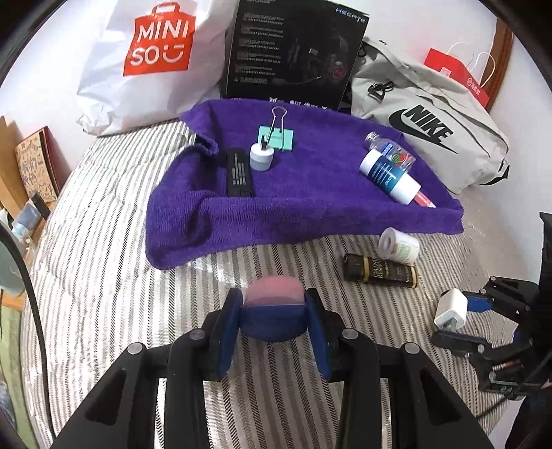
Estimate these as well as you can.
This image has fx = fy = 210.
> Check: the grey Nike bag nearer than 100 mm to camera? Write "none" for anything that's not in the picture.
no
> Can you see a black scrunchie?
no
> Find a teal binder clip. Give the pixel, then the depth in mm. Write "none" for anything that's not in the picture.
column 278, row 138, 231 mm
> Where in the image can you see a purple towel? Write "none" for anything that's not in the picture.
column 311, row 211
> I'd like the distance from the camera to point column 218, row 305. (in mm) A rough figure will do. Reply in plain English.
About 133 mm from the camera.
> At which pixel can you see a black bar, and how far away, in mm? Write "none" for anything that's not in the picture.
column 240, row 173, 185 mm
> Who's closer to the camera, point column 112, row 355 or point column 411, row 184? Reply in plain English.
It's point column 112, row 355.
